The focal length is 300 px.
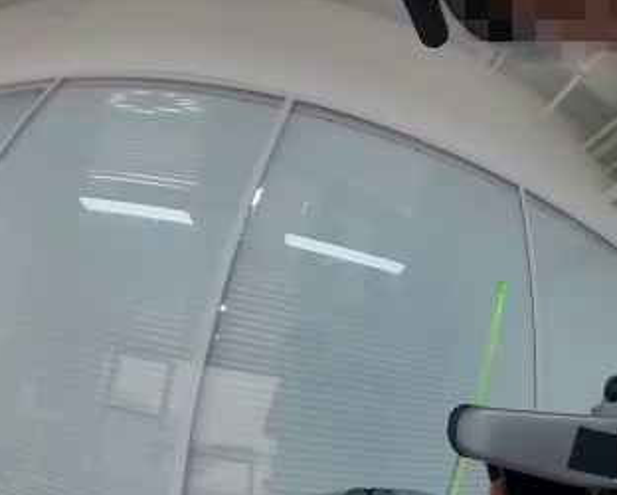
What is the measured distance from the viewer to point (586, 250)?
1.191m

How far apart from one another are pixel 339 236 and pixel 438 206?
430 mm

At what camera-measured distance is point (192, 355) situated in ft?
2.368

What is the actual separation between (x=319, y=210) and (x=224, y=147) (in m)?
0.417

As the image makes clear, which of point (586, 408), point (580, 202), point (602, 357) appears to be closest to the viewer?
point (586, 408)

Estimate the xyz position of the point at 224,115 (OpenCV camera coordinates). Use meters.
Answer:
(-0.325, -0.511, 1.182)

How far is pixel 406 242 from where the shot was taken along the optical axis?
98.3 cm

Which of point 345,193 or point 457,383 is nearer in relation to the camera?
point 457,383

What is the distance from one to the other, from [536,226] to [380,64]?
1150mm

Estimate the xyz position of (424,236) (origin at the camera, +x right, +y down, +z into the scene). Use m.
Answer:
(0.397, -0.051, 1.009)

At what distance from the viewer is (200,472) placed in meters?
0.576

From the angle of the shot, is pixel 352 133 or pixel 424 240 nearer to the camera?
pixel 424 240

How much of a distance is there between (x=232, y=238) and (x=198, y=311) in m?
0.237

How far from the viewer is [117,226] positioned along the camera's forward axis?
0.895 metres

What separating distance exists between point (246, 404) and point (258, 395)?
39 millimetres

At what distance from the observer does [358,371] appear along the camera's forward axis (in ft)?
2.433

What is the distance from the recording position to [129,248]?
0.862 m

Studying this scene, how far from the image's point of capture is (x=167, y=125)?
3.697 feet

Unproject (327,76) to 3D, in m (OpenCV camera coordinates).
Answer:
(0.065, -0.804, 1.399)

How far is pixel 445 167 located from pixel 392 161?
0.825ft

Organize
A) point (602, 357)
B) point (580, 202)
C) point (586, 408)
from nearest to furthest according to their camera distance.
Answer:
point (586, 408), point (602, 357), point (580, 202)

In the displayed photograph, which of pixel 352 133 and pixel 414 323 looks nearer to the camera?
pixel 414 323

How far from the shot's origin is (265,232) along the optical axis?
0.934 meters
